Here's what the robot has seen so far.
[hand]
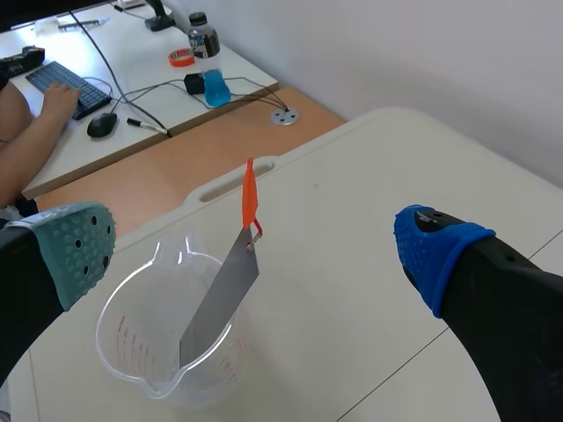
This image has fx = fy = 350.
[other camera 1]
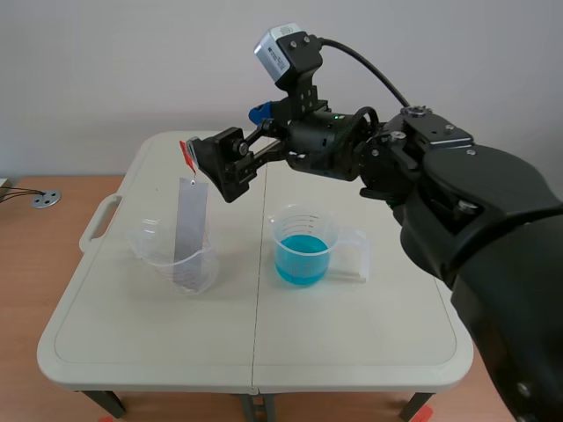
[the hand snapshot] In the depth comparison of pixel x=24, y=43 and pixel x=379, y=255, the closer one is pixel x=379, y=255.
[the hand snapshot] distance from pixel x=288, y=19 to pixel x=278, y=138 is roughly 30.0 centimeters
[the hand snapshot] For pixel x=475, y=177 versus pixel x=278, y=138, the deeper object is pixel x=278, y=138.
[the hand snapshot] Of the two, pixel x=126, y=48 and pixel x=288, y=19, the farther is pixel x=126, y=48.
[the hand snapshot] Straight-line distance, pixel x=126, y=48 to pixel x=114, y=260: 116.4 centimeters.
